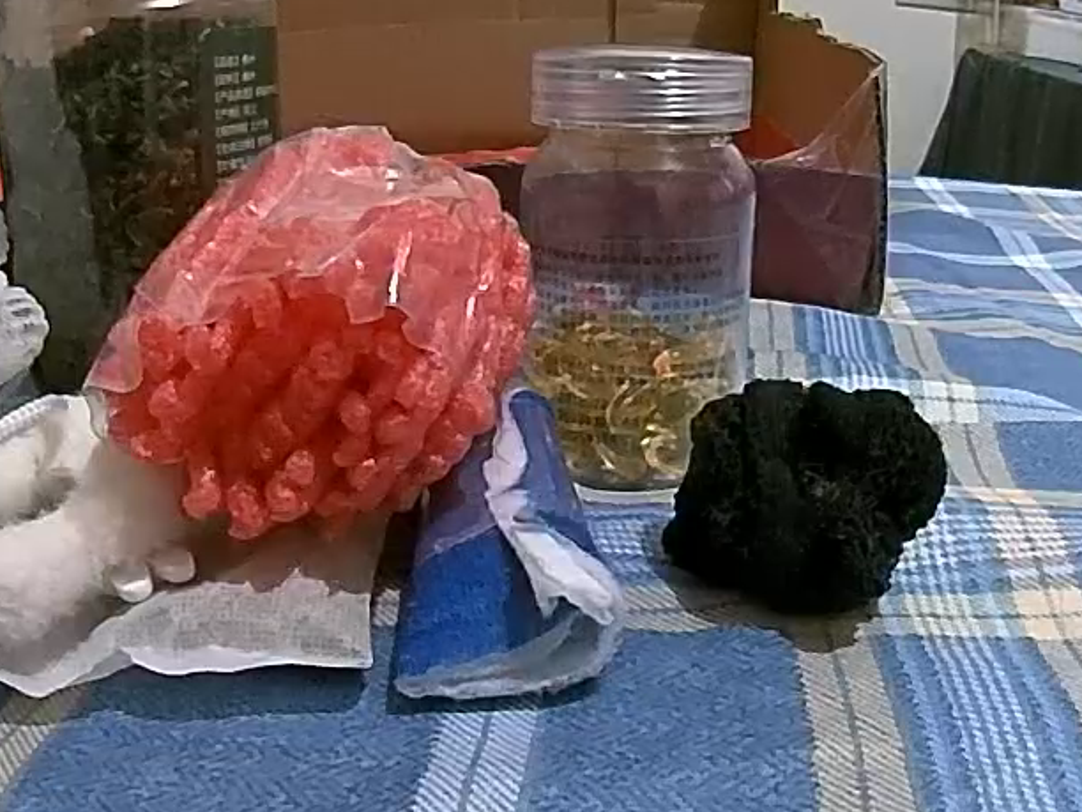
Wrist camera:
With x counting up from the image's left edge, would assigning the black scrunchie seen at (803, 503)'s x to the tall jar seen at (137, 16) by mistake give an x that is too small or too large? Answer: too large
After the tall jar and the black scrunchie trade places, the black scrunchie ends up on which side of where it started in the image, right or left? Answer: left
